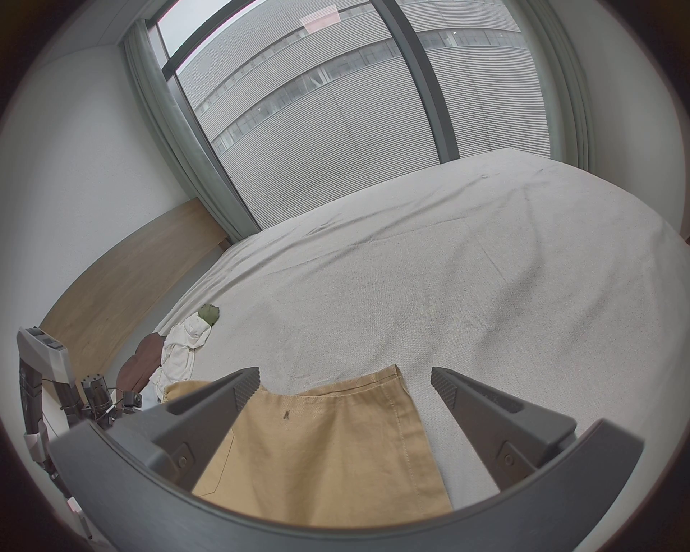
- What is the Euclidean distance between the spot at pixel (215, 160) and the spot at pixel (312, 153)? Measure in cm.
- Somewhere around 71.6cm.
- Which object has the greater depth, the spot at pixel (210, 177) or the spot at pixel (465, 127)?
- It's the spot at pixel (210, 177).
- Range to the spot at pixel (215, 160)? Measure in cm.
- The camera is 102.0cm from the spot at pixel (215, 160).
- How far back from the lens is the spot at pixel (394, 122)? Measure in cm.
- 84.9cm or so.
- Which of the spot at pixel (312, 153) or the spot at pixel (504, 234) is the shorter distance from the camera?
- The spot at pixel (504, 234).
- the depth at the spot at pixel (343, 299)? Measure in cm.
- That's 31.4cm.
